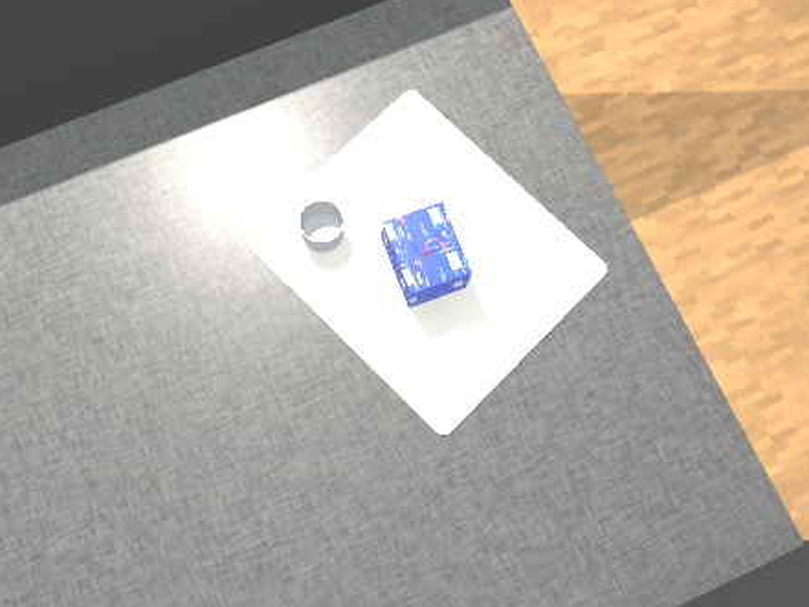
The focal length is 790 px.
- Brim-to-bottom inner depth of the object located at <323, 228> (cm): 4.1
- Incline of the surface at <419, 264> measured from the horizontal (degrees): 0
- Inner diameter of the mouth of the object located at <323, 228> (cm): 5.7
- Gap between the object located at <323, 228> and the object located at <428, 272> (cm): 5.0
